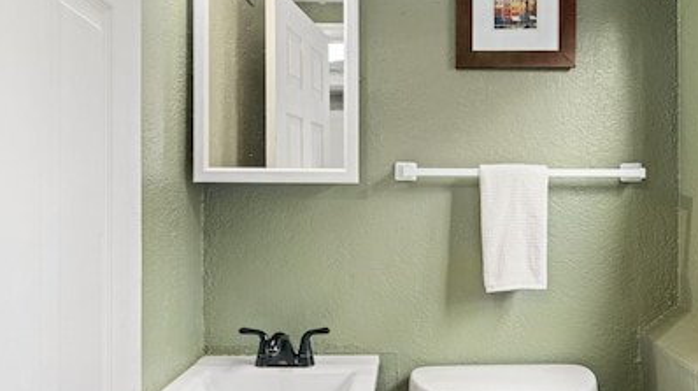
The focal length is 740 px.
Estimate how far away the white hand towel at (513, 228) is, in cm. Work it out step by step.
Opposite edges: (513, 164), (513, 291)
True size: about 35.1 cm
Apparent size = 291 - 164 = 127 px
Depth = focal length * true size / apparent size = 740 * 35.1 / 127 = 204.5 cm
